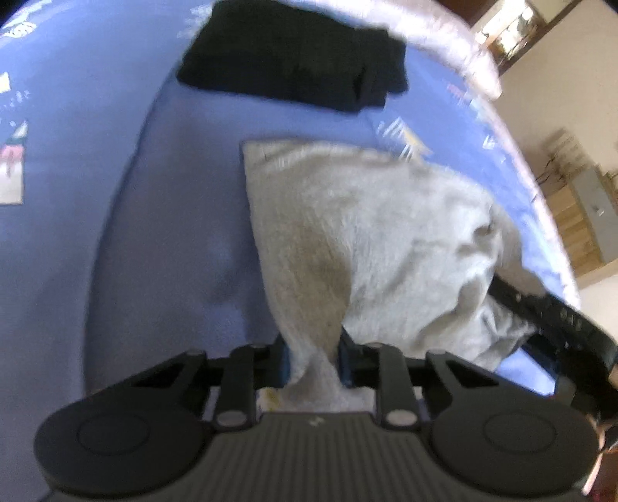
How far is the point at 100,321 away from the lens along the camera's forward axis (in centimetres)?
13.0

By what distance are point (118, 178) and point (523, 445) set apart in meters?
0.250

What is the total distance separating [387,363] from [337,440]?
40 mm

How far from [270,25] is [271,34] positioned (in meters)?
0.018

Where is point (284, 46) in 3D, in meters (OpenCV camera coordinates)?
(-0.033, -0.225, 0.232)

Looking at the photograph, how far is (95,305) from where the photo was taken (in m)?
0.132

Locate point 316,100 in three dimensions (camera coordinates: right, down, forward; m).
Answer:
(0.000, -0.178, 0.274)

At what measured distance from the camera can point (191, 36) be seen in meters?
0.263

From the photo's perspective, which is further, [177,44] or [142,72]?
[177,44]

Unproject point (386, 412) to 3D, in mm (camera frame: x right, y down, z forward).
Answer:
(17, 35, 61)

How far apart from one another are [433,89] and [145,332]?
64.5cm

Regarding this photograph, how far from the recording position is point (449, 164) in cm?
37.2

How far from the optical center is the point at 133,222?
0.162 metres

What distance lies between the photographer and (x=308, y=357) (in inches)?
4.73

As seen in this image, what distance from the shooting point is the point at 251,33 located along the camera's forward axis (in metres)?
0.220

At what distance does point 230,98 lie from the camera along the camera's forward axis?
9.54 inches

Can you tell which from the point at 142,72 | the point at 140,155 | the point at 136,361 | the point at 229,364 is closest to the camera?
the point at 229,364

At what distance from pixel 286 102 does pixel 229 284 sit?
211 millimetres

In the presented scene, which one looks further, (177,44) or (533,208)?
(533,208)

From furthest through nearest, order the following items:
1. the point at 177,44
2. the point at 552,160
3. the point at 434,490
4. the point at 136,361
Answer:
the point at 552,160
the point at 177,44
the point at 136,361
the point at 434,490

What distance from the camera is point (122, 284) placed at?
14.4cm

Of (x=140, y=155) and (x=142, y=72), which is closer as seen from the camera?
(x=140, y=155)

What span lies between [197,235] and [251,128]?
0.405 ft
